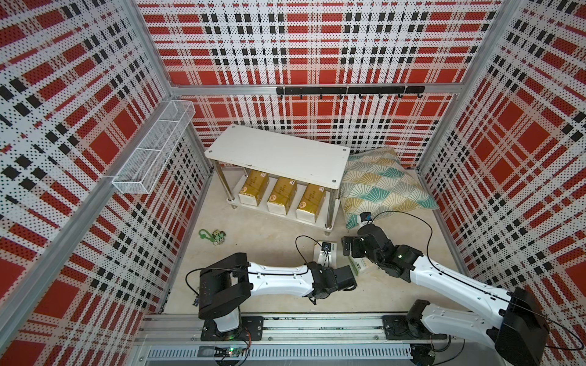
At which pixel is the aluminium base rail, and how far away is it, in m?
(325, 339), 0.743 m
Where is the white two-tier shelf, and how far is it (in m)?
(297, 180), 0.739 m
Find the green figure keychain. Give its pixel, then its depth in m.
(217, 237), 0.954 m
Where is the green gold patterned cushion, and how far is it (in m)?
(376, 181), 0.953 m
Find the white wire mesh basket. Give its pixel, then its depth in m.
(139, 175), 0.694 m
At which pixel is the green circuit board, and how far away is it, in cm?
(218, 351), 73.5 cm
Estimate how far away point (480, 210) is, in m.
0.860
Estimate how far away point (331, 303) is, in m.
0.802
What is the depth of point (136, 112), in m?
0.754
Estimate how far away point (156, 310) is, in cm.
83.2
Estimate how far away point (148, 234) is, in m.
0.804
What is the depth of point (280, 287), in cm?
49.0
